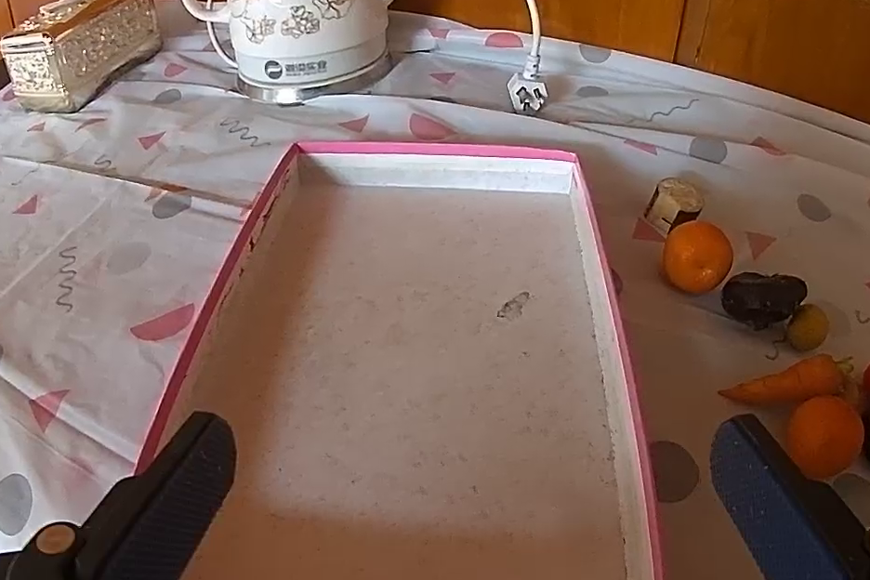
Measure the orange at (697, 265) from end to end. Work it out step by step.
Actual size ≈ 4.1 cm
Edge pixels: (697, 219), (697, 293)
Size in pixels = 293 - 219 = 74 px
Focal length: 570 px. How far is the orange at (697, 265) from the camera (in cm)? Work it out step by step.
Depth = focal length · actual size / size in pixels = 570 · 4.1 / 74 = 31.6 cm
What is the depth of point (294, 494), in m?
0.206
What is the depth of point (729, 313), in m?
0.296
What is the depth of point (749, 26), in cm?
47.9
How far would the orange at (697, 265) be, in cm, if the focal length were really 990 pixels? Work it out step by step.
Depth = focal length · actual size / size in pixels = 990 · 4.1 / 74 = 54.9 cm
